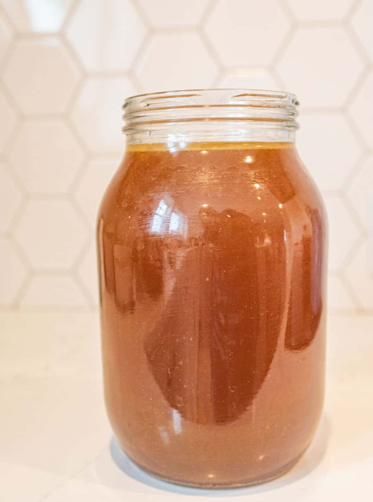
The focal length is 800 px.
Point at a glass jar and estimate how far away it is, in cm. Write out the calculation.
Position in the image: (211, 288)
Edges: (211, 89), (215, 483)
Span in pixels = sqrt((215 - 211)^2 + (483 - 89)^2) = 394 px
Physical span: about 16.4 cm
Distance = focal length * physical span / span in pixels = 800 * 16.4 / 394 = 33.3 cm
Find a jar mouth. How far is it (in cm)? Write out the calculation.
Position in the image: (211, 110)
Edges: (123, 114), (296, 108)
Span in pixels = sqrt((296 - 123)^2 + (114 - 108)^2) = 173 px
Physical span: about 7.3 cm
Distance = focal length * physical span / span in pixels = 800 * 7.3 / 173 = 33.8 cm
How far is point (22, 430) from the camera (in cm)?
39.5
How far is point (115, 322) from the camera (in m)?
0.35
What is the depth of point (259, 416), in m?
0.33
